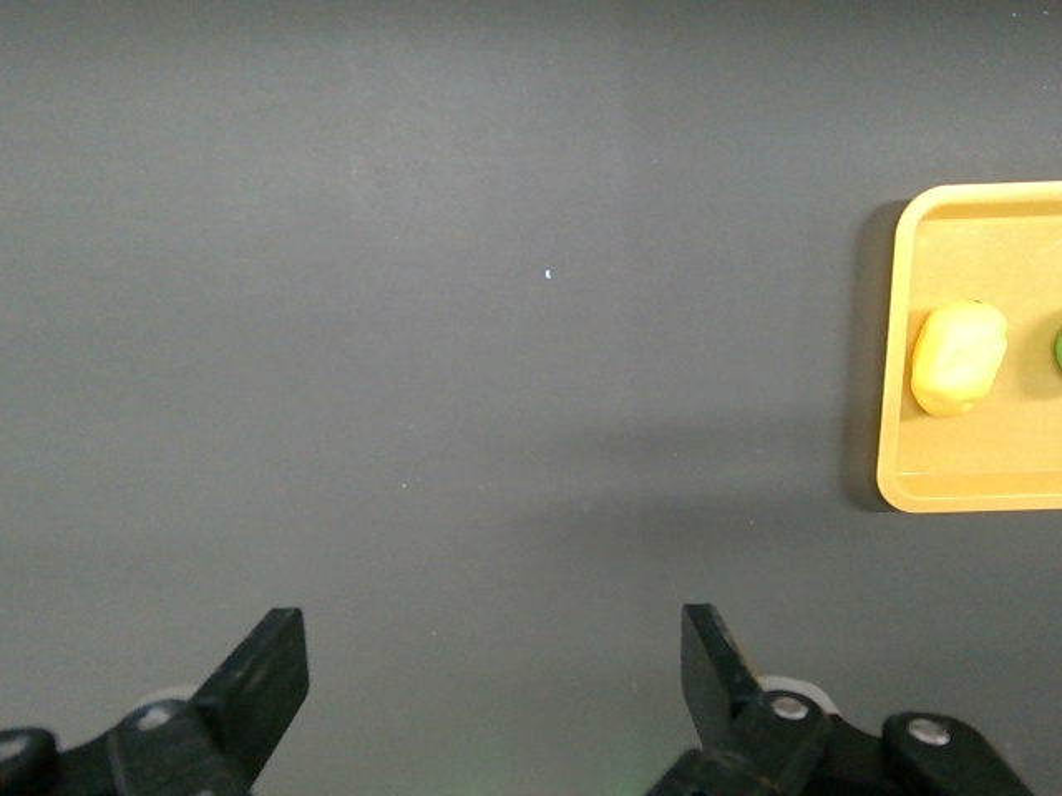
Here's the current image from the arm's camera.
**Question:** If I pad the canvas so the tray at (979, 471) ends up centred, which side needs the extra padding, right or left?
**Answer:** right

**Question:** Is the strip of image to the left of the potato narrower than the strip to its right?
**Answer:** no

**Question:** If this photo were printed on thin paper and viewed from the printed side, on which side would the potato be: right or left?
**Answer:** right

